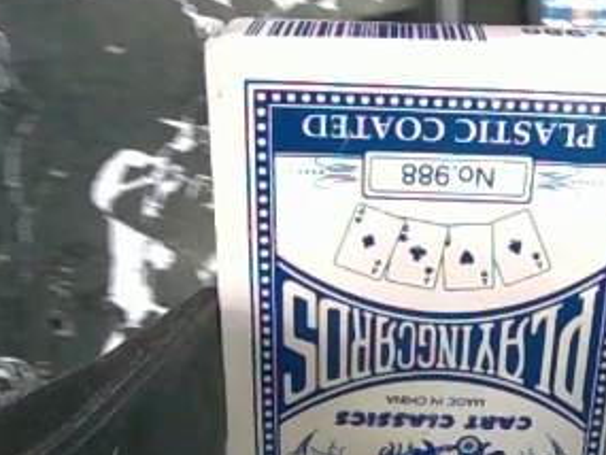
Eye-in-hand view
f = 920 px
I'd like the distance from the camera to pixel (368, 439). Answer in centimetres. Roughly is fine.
14

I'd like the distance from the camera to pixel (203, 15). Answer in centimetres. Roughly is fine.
26

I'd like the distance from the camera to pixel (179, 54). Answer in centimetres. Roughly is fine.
26

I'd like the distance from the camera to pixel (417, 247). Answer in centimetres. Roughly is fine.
13

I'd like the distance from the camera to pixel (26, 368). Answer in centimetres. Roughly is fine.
29

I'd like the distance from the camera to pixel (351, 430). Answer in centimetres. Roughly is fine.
14

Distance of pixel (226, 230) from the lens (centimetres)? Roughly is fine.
13

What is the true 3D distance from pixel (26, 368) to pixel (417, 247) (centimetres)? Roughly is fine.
19

